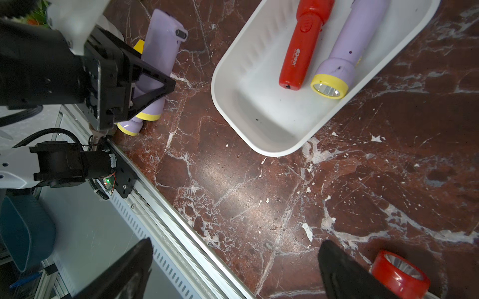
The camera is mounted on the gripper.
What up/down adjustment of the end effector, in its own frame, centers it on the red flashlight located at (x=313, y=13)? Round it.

Roughly 14 centimetres up.

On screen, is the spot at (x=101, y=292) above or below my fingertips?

The spot at (x=101, y=292) appears below the fingertips in the image.

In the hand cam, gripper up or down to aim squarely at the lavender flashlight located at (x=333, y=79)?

Shift up, then it points at the lavender flashlight located at (x=333, y=79).

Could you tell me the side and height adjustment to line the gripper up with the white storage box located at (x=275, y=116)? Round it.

Move the gripper 7 centimetres right and 1 centimetre up.

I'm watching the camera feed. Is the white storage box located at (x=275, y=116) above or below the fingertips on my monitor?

The white storage box located at (x=275, y=116) appears above the fingertips in the picture.

